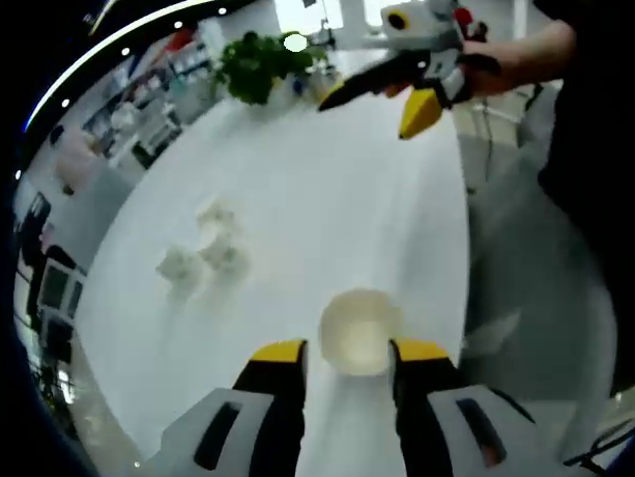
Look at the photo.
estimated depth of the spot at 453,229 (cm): 29.1
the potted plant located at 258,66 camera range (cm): 47.1
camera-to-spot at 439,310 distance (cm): 23.7
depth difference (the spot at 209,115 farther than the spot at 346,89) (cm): 71.0
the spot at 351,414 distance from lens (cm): 19.5
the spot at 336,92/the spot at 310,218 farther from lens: spot at 310,218
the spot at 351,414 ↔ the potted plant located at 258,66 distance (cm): 77.1
